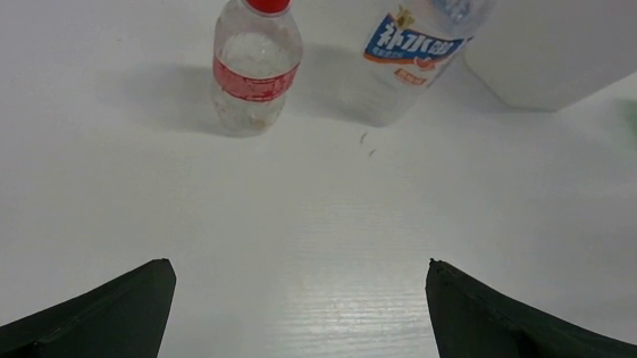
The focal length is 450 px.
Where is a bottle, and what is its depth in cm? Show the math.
Pixel: (259, 48)
Endpoints: (215, 41), (302, 46)
Size in pixels = √((302 − 215)² + (46 − 41)²) = 87 px
True size ≈ 5.8 cm
Depth = focal length × true size / size in pixels = 450 × 5.8 / 87 = 30.0 cm
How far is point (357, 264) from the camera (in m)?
0.382
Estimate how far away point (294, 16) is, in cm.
43.3
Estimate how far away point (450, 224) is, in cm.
41.2
